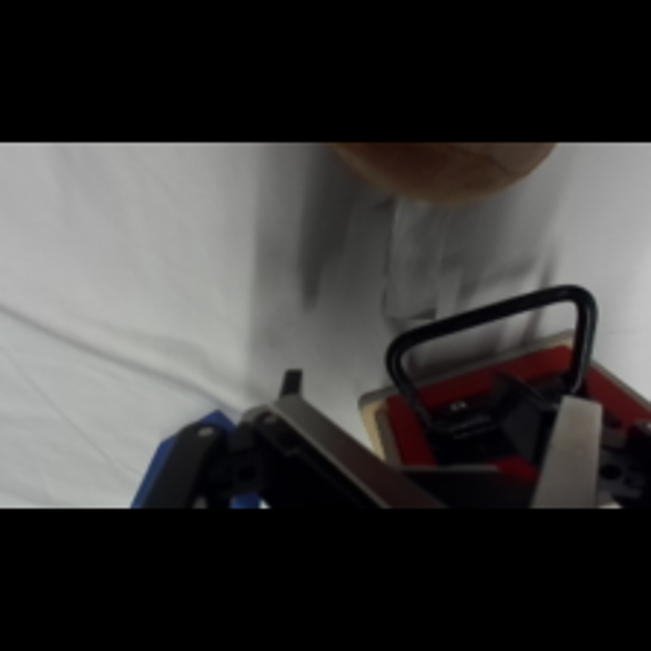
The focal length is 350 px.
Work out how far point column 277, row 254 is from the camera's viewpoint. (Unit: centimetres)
19.5 centimetres
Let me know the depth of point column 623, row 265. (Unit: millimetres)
207 millimetres
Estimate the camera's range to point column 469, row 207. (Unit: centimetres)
18.9 centimetres
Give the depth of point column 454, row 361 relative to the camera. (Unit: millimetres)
234 millimetres
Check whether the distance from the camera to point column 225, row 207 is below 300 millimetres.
yes
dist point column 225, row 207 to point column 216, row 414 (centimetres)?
13.6 centimetres
